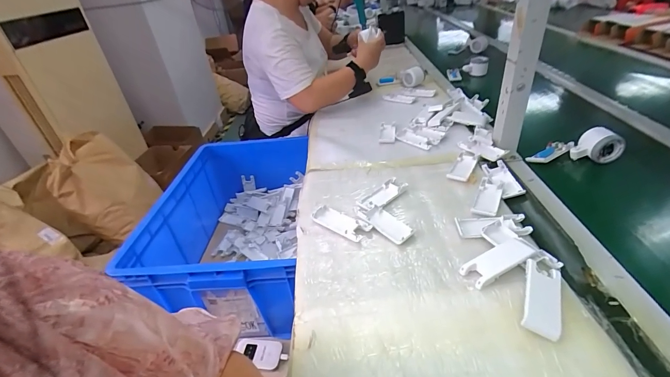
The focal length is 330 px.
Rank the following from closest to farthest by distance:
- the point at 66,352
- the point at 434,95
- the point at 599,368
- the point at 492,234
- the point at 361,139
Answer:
the point at 66,352 → the point at 599,368 → the point at 492,234 → the point at 361,139 → the point at 434,95

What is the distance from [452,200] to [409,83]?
621 mm

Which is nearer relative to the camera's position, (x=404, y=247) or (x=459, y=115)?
(x=404, y=247)

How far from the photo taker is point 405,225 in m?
0.53

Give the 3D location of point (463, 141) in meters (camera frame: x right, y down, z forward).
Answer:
(0.292, -0.108, 0.741)

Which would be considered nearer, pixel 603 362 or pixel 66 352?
pixel 66 352

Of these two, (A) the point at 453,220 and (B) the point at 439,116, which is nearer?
(A) the point at 453,220

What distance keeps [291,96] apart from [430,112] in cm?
39.9

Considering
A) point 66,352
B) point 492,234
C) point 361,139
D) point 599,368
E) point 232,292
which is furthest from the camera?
point 361,139

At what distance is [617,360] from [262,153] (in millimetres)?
885

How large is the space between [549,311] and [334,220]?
32.3 cm

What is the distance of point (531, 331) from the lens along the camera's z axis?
0.37m

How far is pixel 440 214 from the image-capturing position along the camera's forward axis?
56.3 centimetres

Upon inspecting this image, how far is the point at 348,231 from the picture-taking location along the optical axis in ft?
1.75

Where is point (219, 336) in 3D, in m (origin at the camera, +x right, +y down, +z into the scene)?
(-0.112, 0.143, 0.314)

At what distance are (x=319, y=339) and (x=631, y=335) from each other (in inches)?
14.06

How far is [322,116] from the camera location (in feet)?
3.19

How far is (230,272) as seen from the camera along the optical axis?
1.895 feet

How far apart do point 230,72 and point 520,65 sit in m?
0.84

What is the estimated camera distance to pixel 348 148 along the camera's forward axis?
79.5cm

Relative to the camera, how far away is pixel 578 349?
1.155 ft

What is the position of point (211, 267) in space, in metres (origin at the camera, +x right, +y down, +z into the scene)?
(-0.215, 0.138, 0.569)

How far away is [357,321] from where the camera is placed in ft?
1.34
